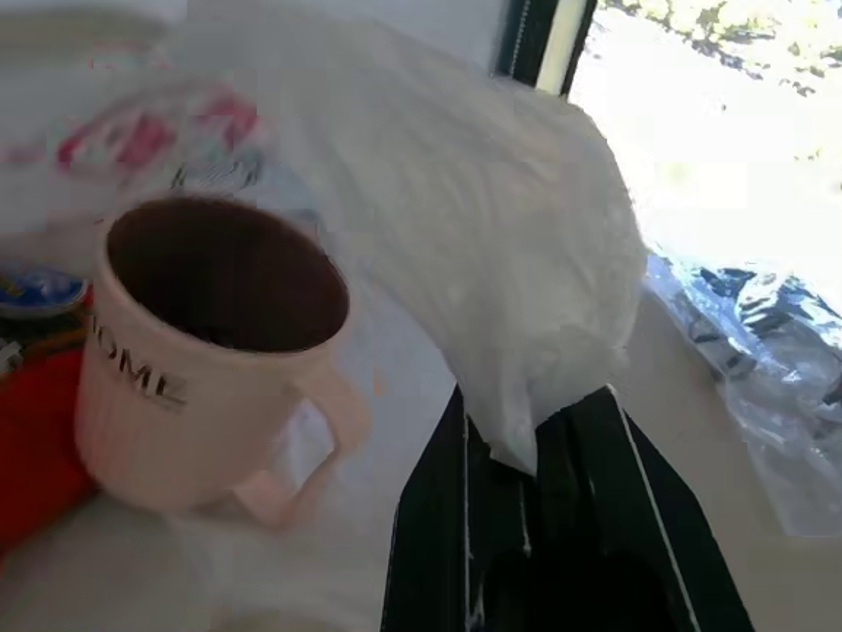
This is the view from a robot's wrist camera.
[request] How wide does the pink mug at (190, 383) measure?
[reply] 7cm
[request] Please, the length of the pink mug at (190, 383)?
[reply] 11cm
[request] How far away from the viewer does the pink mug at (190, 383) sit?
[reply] 16cm
